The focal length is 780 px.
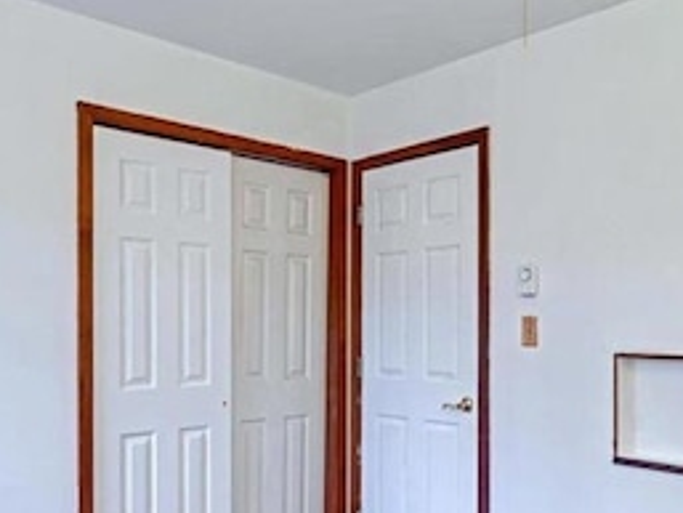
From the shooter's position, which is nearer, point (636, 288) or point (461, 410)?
point (636, 288)

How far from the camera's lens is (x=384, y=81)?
371 cm

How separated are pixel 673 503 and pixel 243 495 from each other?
192 centimetres

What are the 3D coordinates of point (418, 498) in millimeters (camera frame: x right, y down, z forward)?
(358, 1111, 3450)

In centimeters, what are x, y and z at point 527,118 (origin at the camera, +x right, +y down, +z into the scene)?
(75, -54, 312)

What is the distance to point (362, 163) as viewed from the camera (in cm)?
388

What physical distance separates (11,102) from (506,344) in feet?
6.66

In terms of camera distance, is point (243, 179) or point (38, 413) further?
point (243, 179)

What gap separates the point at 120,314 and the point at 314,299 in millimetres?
1037

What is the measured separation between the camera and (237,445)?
356 cm

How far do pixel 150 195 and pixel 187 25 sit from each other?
0.67 meters

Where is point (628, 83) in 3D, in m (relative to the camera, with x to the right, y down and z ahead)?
(1.04, -0.61, 2.77)

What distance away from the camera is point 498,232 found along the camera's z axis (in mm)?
3187

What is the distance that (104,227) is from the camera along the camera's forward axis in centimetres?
313

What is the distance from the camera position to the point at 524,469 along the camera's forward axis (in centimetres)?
298

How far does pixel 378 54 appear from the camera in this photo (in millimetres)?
3369

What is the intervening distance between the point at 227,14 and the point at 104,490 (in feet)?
6.10

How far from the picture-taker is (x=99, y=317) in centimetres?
308

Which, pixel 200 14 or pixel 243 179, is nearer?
pixel 200 14

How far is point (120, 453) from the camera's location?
3096 mm

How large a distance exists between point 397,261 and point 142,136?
123 cm
